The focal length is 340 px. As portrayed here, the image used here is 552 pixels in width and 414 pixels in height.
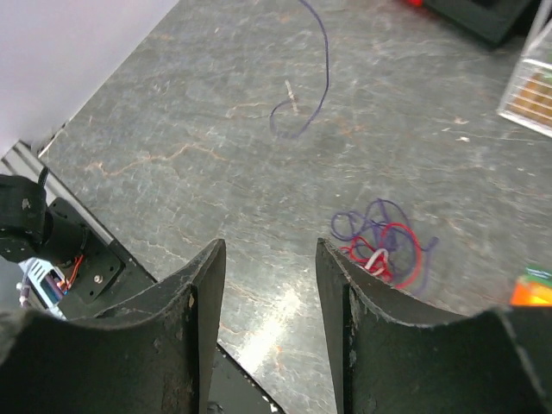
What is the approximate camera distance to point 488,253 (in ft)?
1.074

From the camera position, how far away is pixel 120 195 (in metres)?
0.510

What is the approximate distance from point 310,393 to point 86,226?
386mm

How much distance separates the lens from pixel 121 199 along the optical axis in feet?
1.658

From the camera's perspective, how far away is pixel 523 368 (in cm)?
3.2

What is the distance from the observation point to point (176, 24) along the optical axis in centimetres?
63.9

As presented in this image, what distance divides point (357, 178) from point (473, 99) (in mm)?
165

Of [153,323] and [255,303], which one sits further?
[255,303]

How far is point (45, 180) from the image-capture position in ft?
1.728

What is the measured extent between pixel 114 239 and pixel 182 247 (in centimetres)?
11.8

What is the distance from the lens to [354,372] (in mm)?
83

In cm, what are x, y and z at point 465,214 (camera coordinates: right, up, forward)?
(19.8, -0.7, 34.8)

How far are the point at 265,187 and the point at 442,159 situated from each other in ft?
0.692

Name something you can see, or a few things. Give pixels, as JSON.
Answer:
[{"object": "hanging blue cable", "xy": [327, 76]}]

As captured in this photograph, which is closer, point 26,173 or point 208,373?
point 208,373

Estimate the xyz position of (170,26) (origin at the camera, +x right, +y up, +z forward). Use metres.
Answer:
(-0.201, 0.349, 0.644)

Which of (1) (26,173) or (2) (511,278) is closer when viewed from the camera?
(2) (511,278)

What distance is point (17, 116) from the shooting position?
0.626 meters
